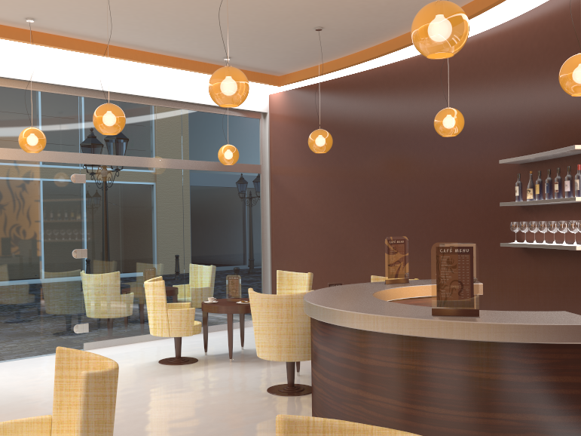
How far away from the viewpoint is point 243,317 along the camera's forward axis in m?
8.76

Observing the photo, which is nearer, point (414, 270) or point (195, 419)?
point (195, 419)

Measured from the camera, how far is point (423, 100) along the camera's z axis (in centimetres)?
864

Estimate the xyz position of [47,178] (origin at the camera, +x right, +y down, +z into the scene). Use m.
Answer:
(-3.14, -0.51, 8.55)

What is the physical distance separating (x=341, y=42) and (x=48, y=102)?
12.7ft

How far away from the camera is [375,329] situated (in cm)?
387

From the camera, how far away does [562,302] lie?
6.50 meters

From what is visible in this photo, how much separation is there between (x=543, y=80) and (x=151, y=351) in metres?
5.73

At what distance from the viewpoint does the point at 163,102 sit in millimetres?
9785

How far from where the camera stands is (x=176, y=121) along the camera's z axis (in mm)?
9942

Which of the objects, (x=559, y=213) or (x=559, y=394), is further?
(x=559, y=213)

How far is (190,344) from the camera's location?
9.24 metres

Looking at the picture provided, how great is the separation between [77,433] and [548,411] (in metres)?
2.35

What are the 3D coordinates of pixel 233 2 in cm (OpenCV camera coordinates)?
(-60, -228, 713)

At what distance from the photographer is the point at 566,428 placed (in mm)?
3472

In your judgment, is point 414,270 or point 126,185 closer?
point 414,270

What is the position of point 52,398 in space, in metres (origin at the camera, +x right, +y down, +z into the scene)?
(-2.29, 1.74, 6.33)

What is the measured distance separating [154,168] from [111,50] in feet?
5.89

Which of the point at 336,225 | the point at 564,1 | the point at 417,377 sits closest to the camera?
the point at 417,377

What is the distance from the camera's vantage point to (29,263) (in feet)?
27.4

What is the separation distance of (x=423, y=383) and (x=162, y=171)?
22.2 feet

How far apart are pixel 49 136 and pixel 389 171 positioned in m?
4.52

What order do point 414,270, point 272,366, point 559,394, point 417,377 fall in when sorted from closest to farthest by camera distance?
point 559,394, point 417,377, point 272,366, point 414,270
